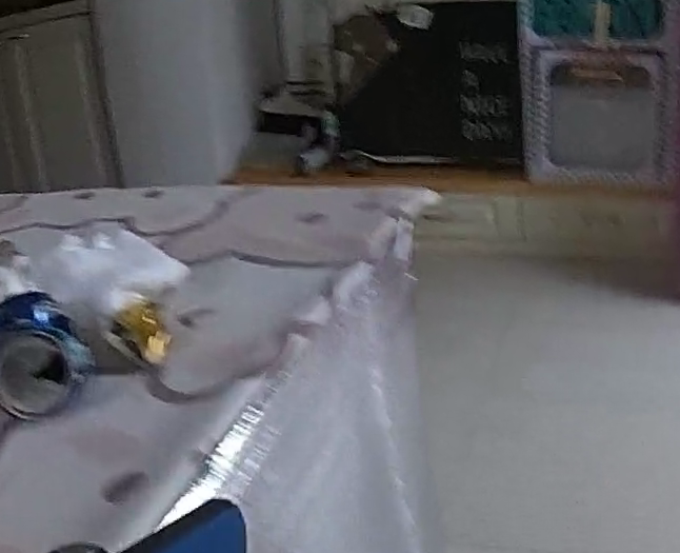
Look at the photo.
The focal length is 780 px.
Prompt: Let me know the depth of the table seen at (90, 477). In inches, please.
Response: ~15.9 in

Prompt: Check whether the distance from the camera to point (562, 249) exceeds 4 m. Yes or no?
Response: no

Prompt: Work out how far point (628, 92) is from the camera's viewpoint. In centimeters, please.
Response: ~192.4 cm

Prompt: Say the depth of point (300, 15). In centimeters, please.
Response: ~266.8 cm

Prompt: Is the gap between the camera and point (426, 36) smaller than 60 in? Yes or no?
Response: no

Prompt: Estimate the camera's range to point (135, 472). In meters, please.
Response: ~0.401 m

